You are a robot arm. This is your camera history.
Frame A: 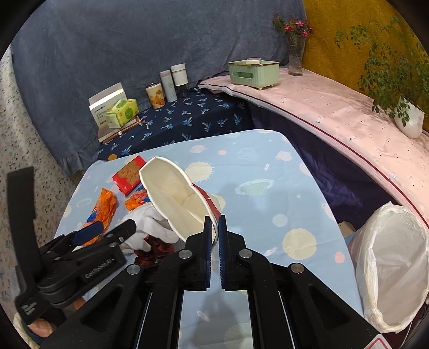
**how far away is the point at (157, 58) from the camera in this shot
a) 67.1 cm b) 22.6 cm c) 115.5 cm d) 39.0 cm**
a

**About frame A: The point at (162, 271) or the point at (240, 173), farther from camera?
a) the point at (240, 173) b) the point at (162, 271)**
a

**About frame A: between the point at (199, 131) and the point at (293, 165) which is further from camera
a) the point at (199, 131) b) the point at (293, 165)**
a

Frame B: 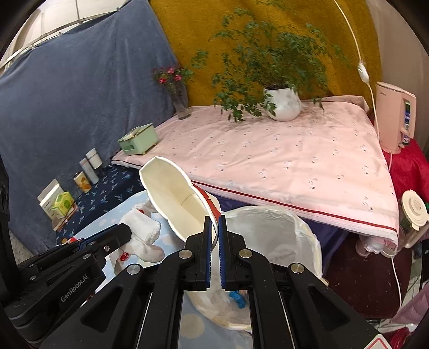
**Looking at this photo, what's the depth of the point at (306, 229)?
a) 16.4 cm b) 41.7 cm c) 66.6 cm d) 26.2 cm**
d

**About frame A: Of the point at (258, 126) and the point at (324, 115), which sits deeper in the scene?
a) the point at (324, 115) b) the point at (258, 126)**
b

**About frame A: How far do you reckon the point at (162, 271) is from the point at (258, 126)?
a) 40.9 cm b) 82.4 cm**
b

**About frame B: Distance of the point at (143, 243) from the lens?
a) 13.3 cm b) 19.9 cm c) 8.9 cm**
a

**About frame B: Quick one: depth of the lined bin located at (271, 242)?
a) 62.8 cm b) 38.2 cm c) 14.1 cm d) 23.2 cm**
b

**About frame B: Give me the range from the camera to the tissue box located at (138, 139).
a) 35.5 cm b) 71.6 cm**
b

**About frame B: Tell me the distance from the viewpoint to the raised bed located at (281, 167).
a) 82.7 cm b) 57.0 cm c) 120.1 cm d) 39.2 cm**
d

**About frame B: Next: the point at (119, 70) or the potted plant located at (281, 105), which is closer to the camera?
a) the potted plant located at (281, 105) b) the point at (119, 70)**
a

